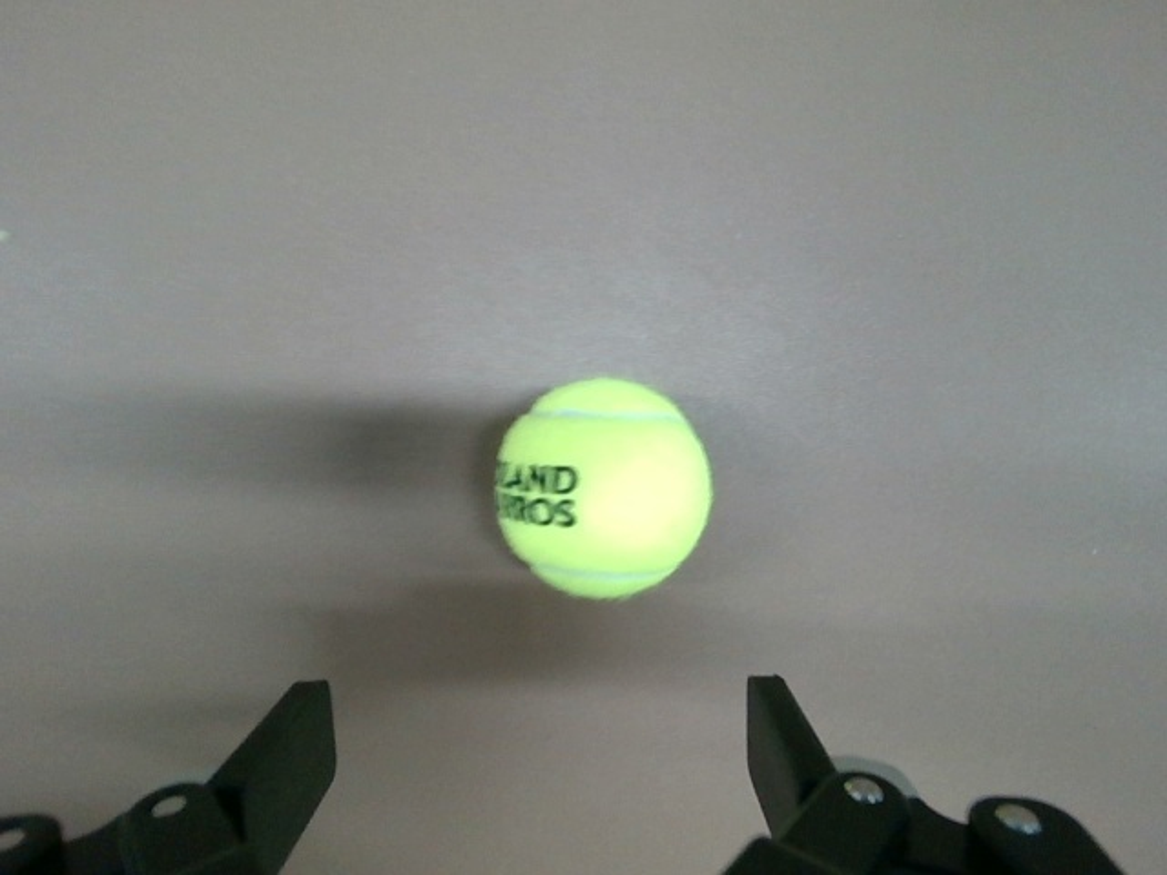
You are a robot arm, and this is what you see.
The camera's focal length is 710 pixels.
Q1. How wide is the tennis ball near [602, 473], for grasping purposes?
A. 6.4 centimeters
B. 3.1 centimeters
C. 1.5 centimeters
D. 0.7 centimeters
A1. A

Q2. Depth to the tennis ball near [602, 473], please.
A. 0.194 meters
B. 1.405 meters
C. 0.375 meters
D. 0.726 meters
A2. A

